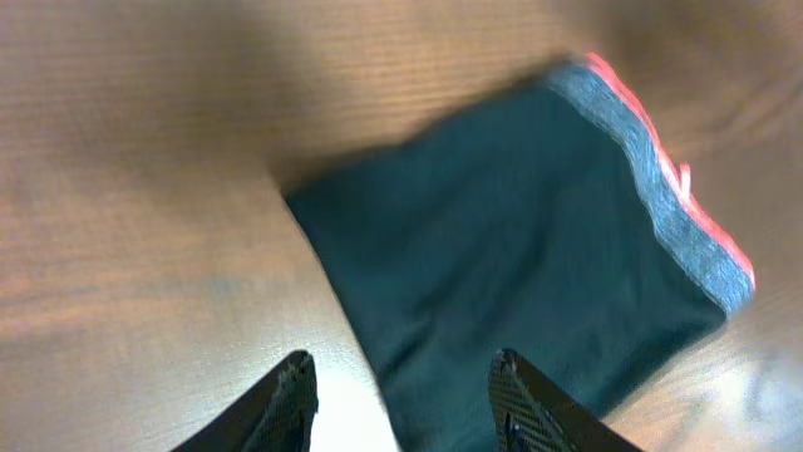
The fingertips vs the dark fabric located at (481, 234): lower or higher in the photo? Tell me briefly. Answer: The fingertips are lower in the photo.
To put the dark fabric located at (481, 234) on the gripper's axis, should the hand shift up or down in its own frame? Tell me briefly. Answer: Move down.
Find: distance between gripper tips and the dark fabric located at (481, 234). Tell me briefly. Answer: 17.8 centimetres.
